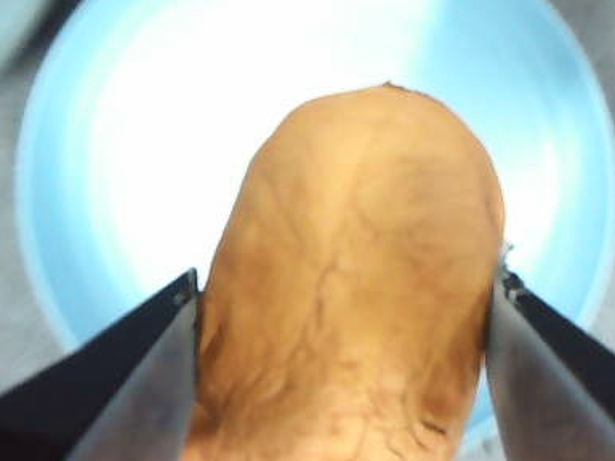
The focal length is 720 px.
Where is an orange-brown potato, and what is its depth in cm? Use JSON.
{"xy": [348, 295], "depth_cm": 10.9}
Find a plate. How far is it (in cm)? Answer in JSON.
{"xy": [279, 2], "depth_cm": 25.6}
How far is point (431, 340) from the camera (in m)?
0.109
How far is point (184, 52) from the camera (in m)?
0.260
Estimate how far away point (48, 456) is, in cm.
7.2
